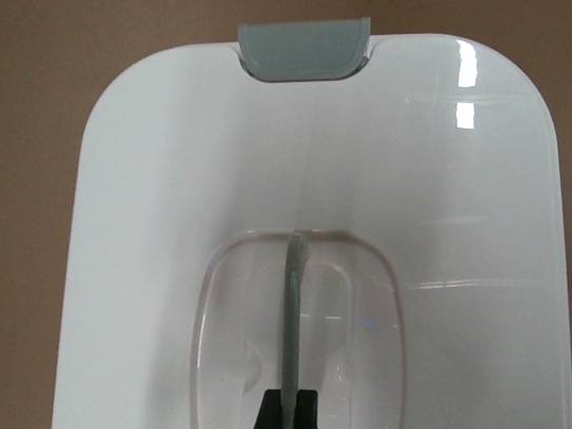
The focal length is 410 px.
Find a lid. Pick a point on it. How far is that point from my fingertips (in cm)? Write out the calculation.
Where the fingertips would meet: at (289, 415), depth ≈ 16.4 cm
Lid: at (165, 212), depth ≈ 18.5 cm
Ahead = object depth − fingertip depth = 18.5 − 16.4 = 2.1 cm
Right of the fingertips ≈ -5.7 cm
Down from the fingertips ≈ -8.3 cm
Straight-line distance = √(ahead² + right² + down²) = √(2.1² + (-5.7)² + (-8.3)²) = 10.3 cm
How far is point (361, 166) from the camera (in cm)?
18.0
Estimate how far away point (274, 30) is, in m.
0.180
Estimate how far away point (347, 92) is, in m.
0.181
